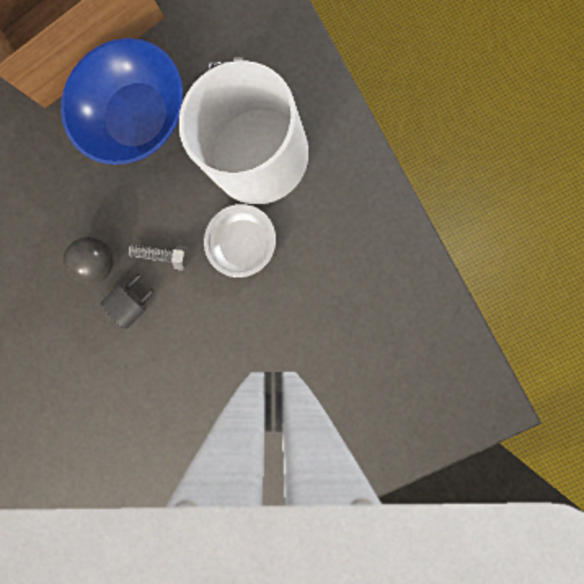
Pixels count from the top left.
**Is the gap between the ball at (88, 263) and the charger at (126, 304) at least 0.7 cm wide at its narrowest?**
Yes

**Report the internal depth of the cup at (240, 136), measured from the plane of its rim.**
8.0 cm

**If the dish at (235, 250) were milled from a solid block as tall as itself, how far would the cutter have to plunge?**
1.2 cm

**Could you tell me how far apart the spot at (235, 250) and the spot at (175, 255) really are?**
5.3 cm

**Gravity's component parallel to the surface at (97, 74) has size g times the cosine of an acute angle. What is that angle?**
36°

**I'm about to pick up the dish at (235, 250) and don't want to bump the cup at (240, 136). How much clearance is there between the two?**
0.4 cm

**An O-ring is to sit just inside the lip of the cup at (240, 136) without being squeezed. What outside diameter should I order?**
8.4 cm

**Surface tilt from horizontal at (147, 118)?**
0°

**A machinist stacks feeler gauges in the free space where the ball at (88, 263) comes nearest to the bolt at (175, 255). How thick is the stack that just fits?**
1.5 cm

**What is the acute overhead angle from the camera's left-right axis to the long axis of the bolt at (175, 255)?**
10°

